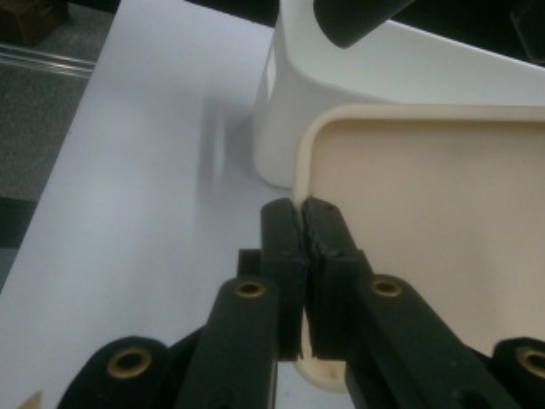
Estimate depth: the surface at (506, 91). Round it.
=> Approximately 12 inches.
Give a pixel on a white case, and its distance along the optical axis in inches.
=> (416, 77), 11 inches
